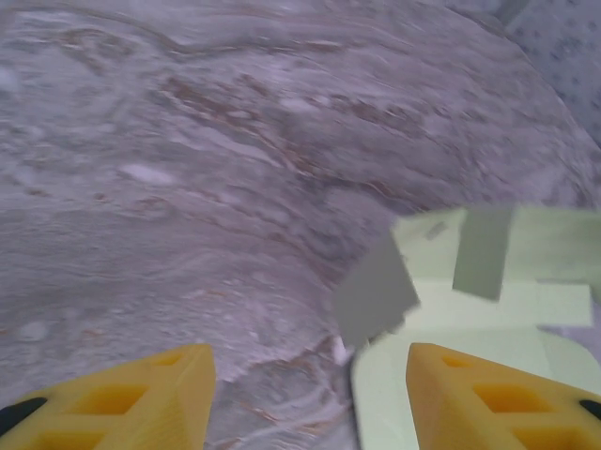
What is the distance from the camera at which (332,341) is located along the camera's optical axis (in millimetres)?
249

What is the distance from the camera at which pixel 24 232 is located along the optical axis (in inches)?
8.06

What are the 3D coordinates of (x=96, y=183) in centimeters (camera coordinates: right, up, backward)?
(-13.3, 2.7, -23.3)

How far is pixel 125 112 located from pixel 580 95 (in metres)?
0.741

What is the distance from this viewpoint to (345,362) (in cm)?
24.5

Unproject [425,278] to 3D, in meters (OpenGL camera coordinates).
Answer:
(0.090, -0.040, -0.274)

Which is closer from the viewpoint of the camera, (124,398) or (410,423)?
(124,398)

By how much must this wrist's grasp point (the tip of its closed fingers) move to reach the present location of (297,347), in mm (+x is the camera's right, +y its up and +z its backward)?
(-6, -43, -144)

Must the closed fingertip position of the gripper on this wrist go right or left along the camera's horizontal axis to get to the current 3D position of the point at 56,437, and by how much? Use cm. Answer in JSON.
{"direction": "left", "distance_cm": 4.1}

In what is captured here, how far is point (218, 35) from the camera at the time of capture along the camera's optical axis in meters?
0.344

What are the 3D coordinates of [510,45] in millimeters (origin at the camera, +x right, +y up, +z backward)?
(357, 314, -634)

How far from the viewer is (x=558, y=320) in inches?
12.88

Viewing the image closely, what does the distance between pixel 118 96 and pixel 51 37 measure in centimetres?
6.7

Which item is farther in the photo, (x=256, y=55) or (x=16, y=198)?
(x=256, y=55)

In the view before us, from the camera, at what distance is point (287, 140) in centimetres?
31.8

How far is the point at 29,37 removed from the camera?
10.36 inches

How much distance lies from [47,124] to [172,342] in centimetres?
16.5

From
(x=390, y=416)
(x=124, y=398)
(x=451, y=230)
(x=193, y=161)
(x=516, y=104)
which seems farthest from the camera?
(x=516, y=104)

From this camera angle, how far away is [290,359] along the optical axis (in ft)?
0.760

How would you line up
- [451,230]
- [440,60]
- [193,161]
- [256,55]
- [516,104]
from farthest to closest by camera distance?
1. [516,104]
2. [440,60]
3. [256,55]
4. [193,161]
5. [451,230]

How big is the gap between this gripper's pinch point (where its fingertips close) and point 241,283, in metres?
0.155

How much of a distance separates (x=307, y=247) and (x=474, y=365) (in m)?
0.203

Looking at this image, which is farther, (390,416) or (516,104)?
(516,104)

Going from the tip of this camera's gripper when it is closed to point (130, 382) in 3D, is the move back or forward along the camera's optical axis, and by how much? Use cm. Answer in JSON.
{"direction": "back", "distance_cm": 2.2}

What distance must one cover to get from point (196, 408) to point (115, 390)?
0.018 metres

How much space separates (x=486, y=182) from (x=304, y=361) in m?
0.301

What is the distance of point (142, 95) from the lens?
0.279m
